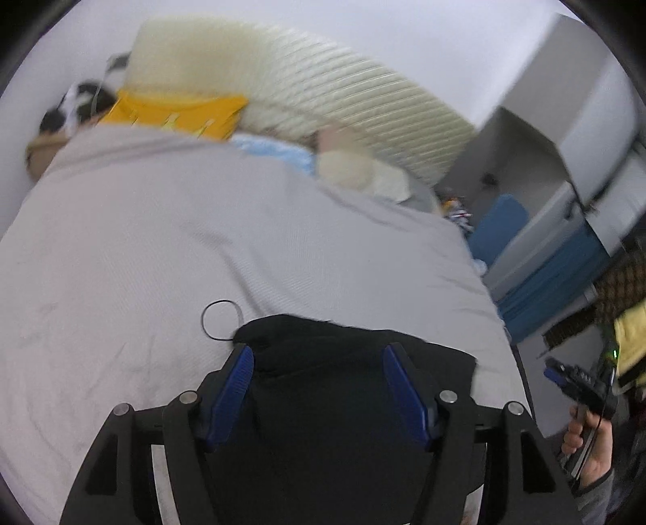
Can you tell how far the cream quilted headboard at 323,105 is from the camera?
87.4cm.
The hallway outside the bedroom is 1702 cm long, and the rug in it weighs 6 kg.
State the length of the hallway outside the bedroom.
The hallway outside the bedroom is 1702 cm long.
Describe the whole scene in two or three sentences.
A bed with a pale cover and a cream quilted headboard fills most of the view, with a yellow pillow and other soft items near its head. A dark cloth item lies at the near end, between the blue-padded jaws of a black gripper. At the right, a person's hand holds another black device with a blue tip.
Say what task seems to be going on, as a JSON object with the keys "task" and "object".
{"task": "handling or folding a cloth item on a bed", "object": "black cloth item"}
